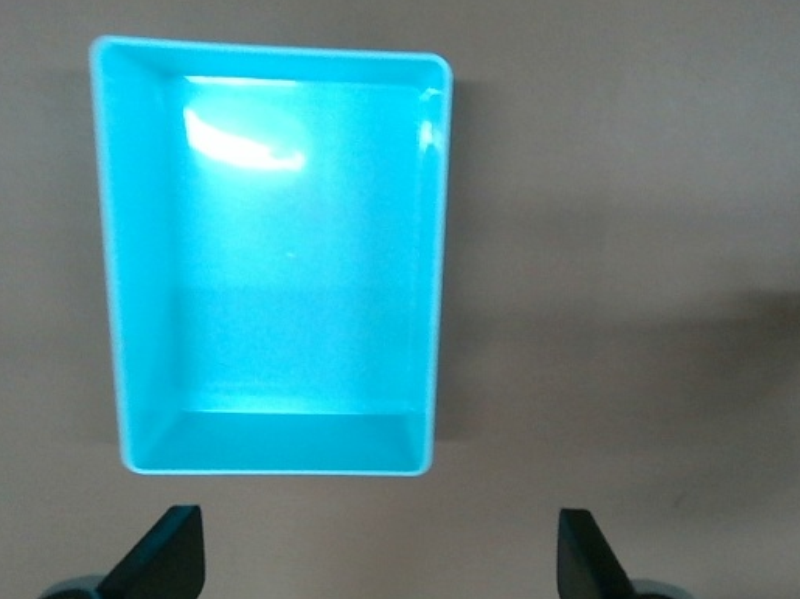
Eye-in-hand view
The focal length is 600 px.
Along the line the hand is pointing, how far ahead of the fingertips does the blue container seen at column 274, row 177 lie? 14.7 in
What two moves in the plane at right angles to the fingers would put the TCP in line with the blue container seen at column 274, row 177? left: 4.5 in; up: 5.9 in
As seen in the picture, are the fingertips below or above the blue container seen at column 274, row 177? below
